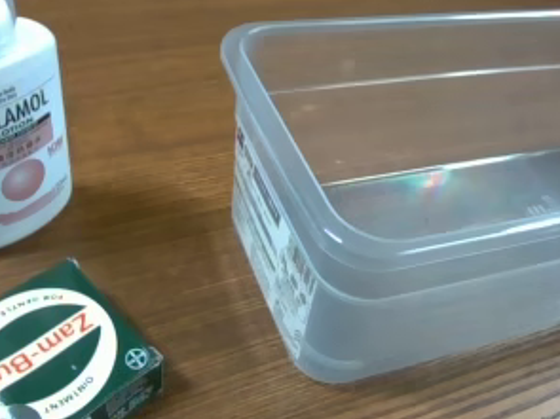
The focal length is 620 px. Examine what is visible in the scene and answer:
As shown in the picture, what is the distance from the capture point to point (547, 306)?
269 millimetres

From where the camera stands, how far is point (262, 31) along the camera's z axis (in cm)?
25.3

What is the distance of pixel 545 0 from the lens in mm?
571

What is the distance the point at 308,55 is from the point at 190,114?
4.71 inches

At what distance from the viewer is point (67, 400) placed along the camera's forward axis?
0.681 feet

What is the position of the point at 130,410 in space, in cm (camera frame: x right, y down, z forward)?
(-5.5, 7.4, 22.6)

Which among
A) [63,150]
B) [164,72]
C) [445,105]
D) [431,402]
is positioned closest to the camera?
[431,402]

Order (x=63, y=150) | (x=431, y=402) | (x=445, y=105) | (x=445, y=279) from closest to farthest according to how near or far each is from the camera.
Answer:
(x=445, y=279), (x=431, y=402), (x=63, y=150), (x=445, y=105)

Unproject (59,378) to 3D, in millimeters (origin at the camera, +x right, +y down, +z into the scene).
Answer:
(-76, 58, 213)

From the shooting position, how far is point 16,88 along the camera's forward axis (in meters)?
0.23

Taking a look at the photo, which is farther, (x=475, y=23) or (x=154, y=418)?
(x=475, y=23)

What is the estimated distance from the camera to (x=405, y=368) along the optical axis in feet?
0.87

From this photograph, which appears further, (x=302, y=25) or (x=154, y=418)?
(x=302, y=25)

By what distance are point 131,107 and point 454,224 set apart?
0.20 metres

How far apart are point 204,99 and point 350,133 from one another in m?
0.11

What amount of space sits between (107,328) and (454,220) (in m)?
0.20

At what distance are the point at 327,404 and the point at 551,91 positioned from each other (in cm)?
22.3

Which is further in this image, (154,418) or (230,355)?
(230,355)

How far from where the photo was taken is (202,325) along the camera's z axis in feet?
0.87

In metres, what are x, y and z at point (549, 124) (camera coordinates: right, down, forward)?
(0.163, -0.052, 0.368)

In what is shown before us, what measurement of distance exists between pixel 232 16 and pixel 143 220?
0.22 m

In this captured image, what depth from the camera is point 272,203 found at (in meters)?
0.23

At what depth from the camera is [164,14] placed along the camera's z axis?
1.480 feet
